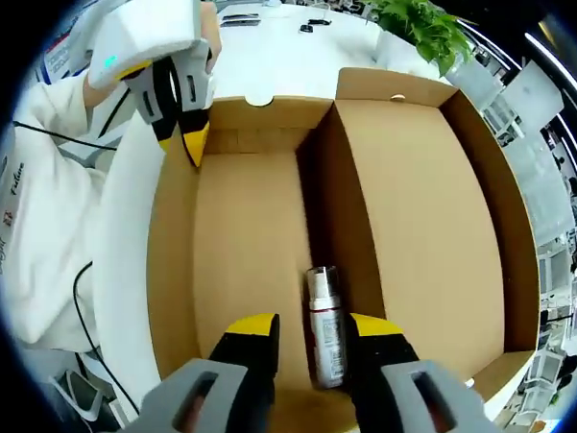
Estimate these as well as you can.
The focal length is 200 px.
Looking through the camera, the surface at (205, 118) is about 15.7 cm away.
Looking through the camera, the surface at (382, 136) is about 15.6 cm away.
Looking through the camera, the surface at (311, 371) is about 16.0 cm away.
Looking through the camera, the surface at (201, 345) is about 15.8 cm away.
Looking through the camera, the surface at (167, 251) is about 13.8 cm away.
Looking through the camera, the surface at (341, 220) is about 17.8 cm away.
